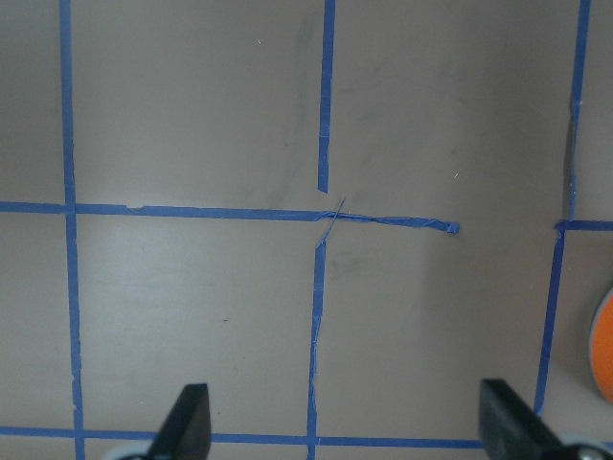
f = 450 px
Checking: how far is pixel x=300, y=239 from my camera right now? I need it in inches.
=> 17.1
Estimate how far from the lens pixel x=87, y=285 is. I need it in inches.
=> 17.3
Q: distance between pixel x=300, y=239 and pixel x=80, y=208? I need it in inches.
=> 8.4
How far does the camera sit from pixel x=243, y=44? I need it in inches.
=> 16.1
